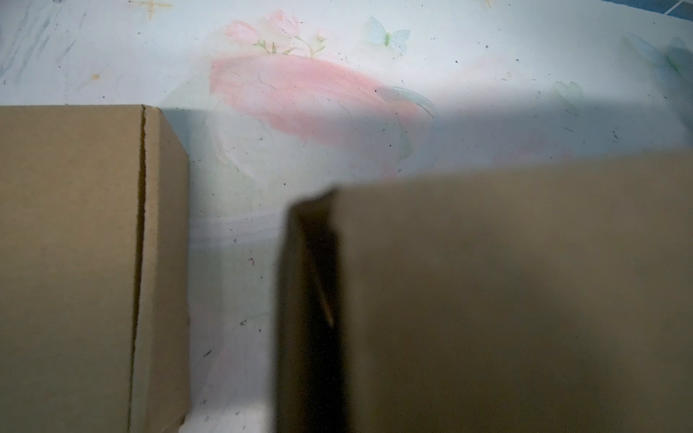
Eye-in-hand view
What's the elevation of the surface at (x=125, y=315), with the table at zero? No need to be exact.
~4 cm

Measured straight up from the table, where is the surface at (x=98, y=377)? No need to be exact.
~4 cm

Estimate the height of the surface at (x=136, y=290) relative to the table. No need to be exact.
~4 cm

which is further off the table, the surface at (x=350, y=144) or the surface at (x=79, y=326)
the surface at (x=79, y=326)

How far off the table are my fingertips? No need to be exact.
~5 cm

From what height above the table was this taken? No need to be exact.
~16 cm

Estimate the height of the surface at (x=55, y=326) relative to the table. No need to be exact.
~4 cm

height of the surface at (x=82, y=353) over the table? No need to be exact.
~4 cm

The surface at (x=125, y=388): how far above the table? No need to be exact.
~4 cm

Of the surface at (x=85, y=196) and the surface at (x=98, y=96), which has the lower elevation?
the surface at (x=98, y=96)

